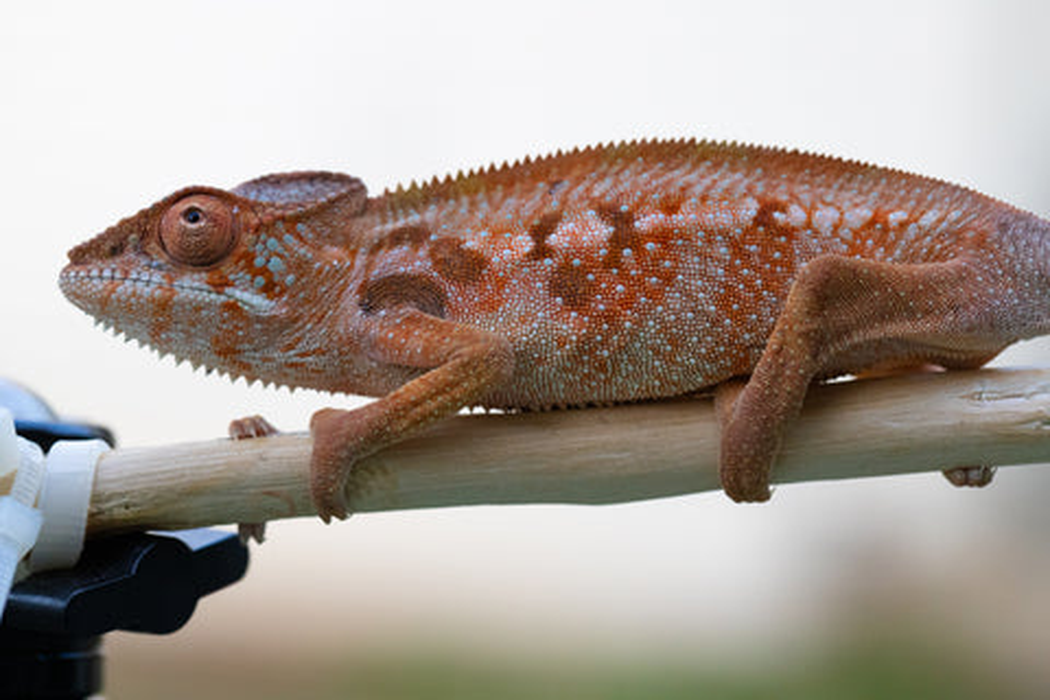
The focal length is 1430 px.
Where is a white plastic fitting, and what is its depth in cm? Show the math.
Pixel: (66, 502)
Endpoints: (47, 569), (79, 440)
Span in pixels = √((79 - 47)² + (569 - 440)²) = 133 px
True span ≈ 2.2 cm
Distance from the camera = focal length × true span / span in pixels = 1430 × 2.2 / 133 = 23.7 cm
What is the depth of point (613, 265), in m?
0.242
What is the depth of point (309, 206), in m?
0.250
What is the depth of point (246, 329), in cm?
24.6
